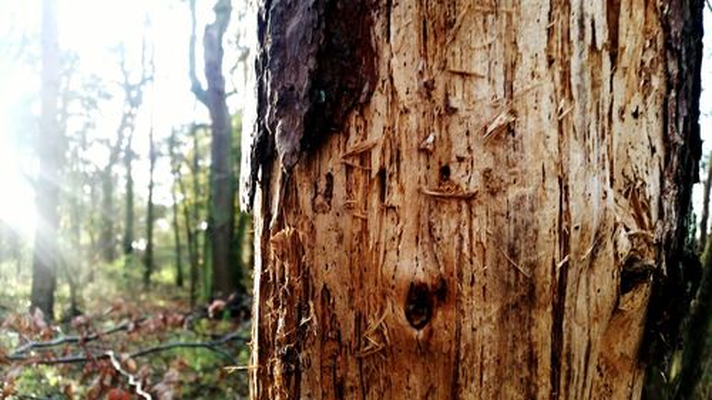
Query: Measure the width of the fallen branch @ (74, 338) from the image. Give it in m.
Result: 0.03
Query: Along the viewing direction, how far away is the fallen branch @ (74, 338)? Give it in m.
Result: 4.96
